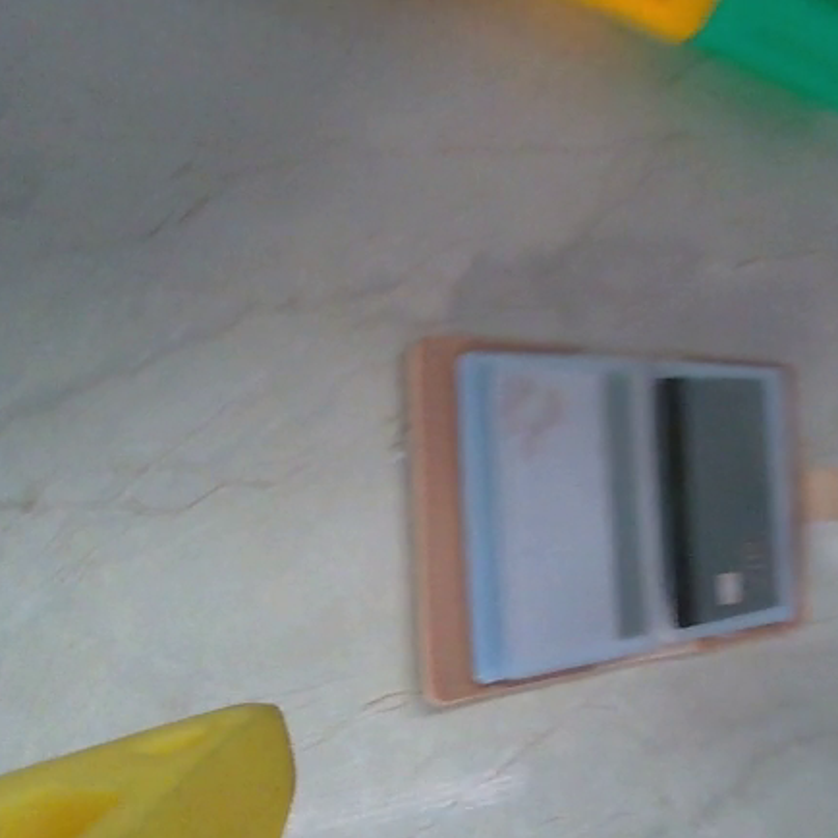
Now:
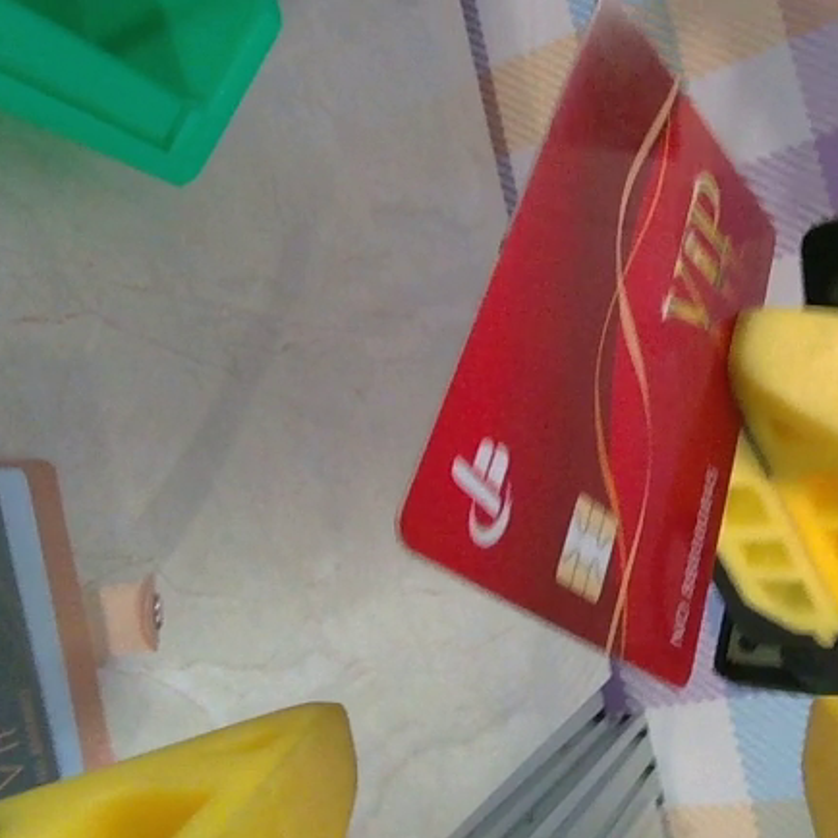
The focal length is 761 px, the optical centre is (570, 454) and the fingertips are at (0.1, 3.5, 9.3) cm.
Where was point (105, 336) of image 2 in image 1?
[824, 269]
